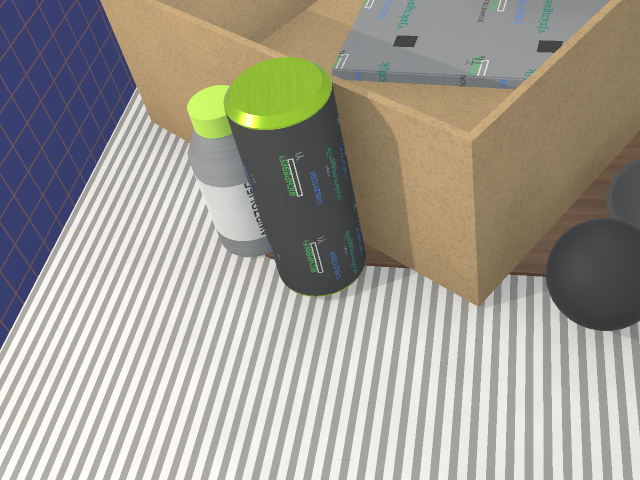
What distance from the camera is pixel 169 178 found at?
0.56m

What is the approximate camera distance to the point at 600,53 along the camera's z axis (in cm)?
40.7

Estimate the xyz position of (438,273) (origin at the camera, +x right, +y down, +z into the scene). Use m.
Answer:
(0.066, 0.019, 0.442)

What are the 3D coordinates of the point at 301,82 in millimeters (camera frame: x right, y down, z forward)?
(-9, -75, 374)

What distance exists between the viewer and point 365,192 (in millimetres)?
441

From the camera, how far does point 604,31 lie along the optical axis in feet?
1.31

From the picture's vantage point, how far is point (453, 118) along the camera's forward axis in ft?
1.77

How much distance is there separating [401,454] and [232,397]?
9.7 centimetres

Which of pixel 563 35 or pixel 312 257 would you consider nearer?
pixel 312 257

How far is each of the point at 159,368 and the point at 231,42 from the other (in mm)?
187

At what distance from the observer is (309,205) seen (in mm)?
399

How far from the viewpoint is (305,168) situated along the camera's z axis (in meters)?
0.38

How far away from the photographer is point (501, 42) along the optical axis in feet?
1.87

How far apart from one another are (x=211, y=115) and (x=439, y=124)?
0.13 meters

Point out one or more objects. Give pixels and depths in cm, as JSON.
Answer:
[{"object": "ball", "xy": [597, 274], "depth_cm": 37.4}]

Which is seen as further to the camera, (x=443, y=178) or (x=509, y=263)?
(x=509, y=263)

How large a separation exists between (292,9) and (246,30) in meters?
0.05

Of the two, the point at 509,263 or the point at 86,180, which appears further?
the point at 86,180
